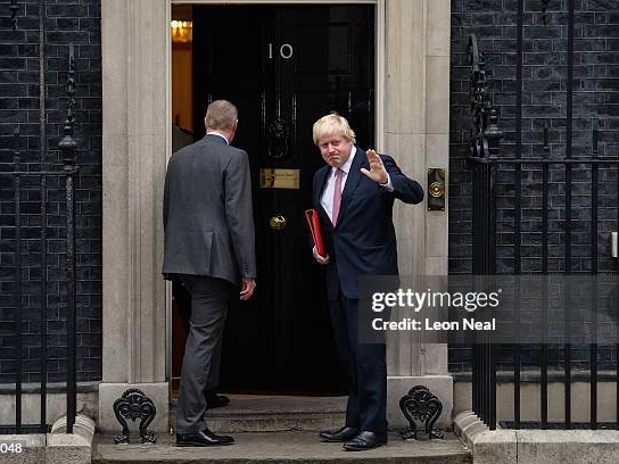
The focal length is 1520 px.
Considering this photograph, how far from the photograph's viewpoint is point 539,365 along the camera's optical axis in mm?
9036

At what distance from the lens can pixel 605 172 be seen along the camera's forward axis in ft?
29.6

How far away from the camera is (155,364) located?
8.84 m

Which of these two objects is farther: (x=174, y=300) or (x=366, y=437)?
(x=174, y=300)

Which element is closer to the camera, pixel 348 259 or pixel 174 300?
pixel 348 259

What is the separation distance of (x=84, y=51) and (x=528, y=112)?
2610mm

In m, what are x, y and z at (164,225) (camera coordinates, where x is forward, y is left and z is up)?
(8.50, 0.81, 0.03)

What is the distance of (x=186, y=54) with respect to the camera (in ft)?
36.6

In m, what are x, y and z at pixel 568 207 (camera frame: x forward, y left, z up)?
(8.11, -1.38, 0.13)

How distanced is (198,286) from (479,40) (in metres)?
2.20

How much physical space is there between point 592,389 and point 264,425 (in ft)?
6.35

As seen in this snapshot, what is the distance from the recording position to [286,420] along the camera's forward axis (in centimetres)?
891

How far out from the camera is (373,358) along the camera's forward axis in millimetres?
8253

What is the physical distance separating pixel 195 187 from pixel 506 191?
6.28ft

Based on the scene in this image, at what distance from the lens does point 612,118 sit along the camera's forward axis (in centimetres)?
901

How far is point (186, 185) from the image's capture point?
831 centimetres

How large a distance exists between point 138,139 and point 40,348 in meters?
1.33

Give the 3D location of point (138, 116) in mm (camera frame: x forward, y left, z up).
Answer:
(8726, 981, 662)

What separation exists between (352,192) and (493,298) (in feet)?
3.33

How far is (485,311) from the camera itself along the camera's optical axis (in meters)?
8.57
